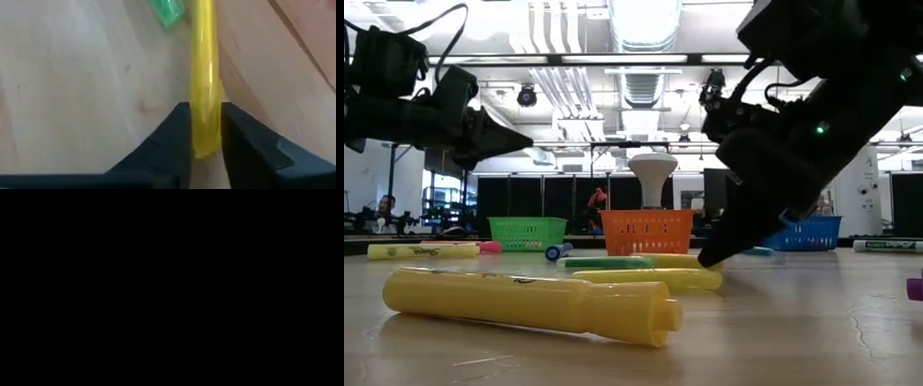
* **distance between point (302, 124) and the yellow marker at (204, 63):** 0.051 m.
* **camera range to point (11, 90):** 0.127 m.
* **point (190, 20) z distance from camera:** 0.132 m.
* **the yellow marker at (204, 63) depth (from camera):** 0.113 m.
